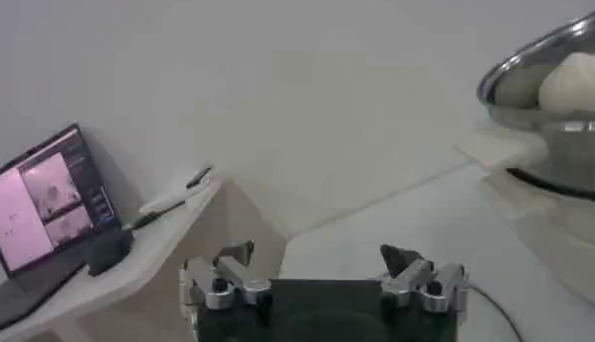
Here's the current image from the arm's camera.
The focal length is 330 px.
Where along the depth axis is pixel 163,10, counting from the camera? 24.1 in
What depth does the camera see pixel 9,142 at? 29.6 in
Determine whether pixel 353,161 is located at a distance greater than 10 in from the camera. Return a boolean. True
Distance from camera: which is greater, pixel 85,319 or pixel 335,105? Pixel 85,319
Looking at this photo, is pixel 377,98 or pixel 125,317 farther from where the picture was taken? Pixel 125,317
How far is pixel 125,317 away from pixel 85,319? 4.9 in
